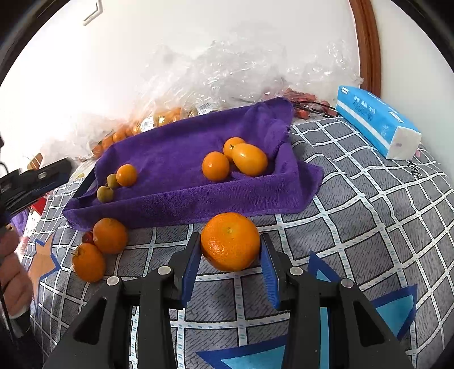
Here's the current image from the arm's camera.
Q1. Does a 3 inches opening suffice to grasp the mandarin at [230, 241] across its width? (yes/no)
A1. Yes.

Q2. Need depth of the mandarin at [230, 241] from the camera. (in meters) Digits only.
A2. 0.102

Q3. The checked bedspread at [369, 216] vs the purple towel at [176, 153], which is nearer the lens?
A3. checked bedspread

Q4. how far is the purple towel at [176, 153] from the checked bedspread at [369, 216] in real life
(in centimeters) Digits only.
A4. 27.9

